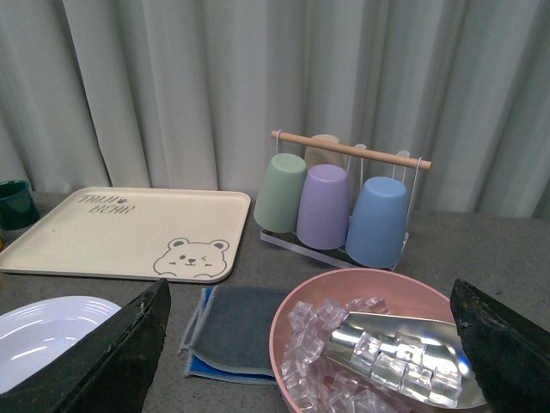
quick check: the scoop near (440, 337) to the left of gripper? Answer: Nope
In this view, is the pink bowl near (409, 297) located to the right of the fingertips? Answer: Yep
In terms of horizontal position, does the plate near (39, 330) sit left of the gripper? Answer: Yep
